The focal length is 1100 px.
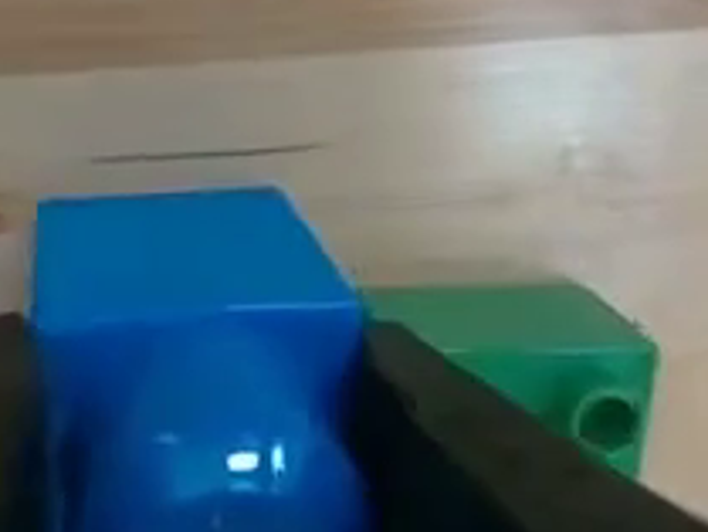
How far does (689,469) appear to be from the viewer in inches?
6.65

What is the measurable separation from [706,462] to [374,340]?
0.083 m

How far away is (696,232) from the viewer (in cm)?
15.6

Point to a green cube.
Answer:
(523,374)

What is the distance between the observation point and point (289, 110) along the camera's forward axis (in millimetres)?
136

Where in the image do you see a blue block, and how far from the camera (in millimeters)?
(188, 415), 86 millimeters

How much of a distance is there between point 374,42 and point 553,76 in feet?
0.076

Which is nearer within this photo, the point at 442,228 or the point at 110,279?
the point at 110,279

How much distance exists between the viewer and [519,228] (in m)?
0.149

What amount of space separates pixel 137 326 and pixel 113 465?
13mm

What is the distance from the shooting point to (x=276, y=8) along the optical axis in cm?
13.1

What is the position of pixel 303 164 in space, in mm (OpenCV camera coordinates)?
(-7, -13, 139)

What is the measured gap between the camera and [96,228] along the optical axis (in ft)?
0.396

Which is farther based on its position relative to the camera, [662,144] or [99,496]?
[662,144]

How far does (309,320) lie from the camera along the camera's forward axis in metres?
0.098

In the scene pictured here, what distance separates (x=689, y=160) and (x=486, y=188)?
0.026 m

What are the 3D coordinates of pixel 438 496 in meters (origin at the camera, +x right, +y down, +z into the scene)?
(0.005, 0.016, 0.083)

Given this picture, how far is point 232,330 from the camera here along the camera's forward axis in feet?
0.315

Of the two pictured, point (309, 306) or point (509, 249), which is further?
point (509, 249)
